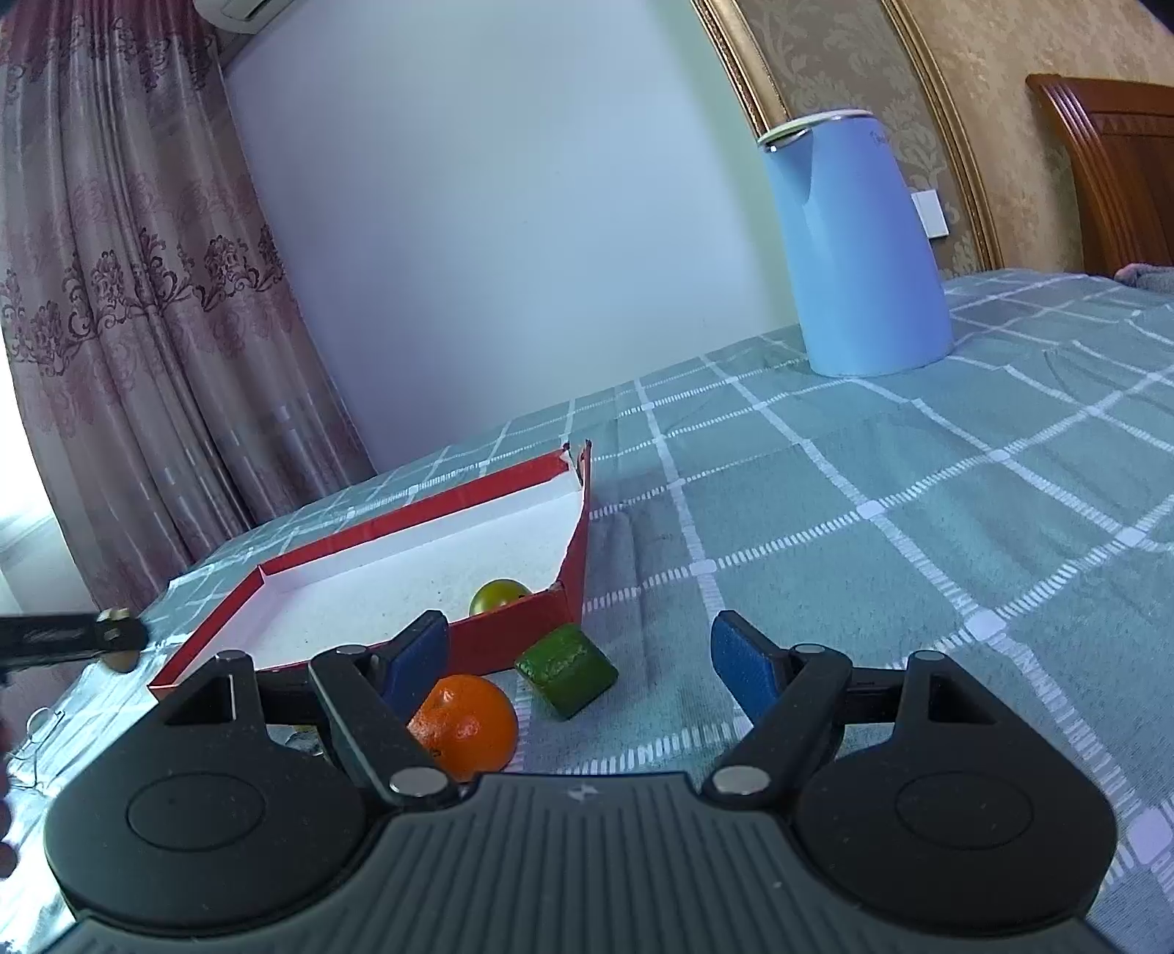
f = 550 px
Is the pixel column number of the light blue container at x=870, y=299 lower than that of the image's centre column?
No.
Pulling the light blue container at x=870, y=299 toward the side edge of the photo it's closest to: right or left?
Right.
